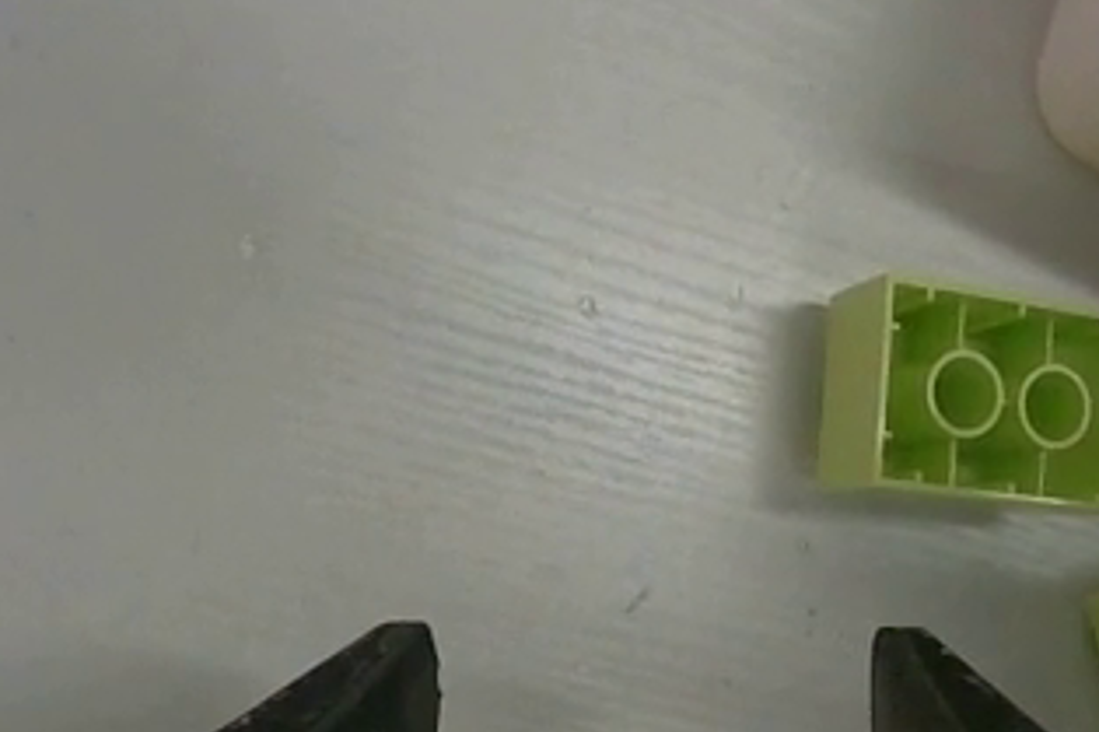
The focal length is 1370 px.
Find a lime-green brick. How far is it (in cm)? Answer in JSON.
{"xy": [964, 397], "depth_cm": 21.1}
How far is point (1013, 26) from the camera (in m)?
0.24
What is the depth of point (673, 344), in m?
0.21
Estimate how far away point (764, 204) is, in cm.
21.9
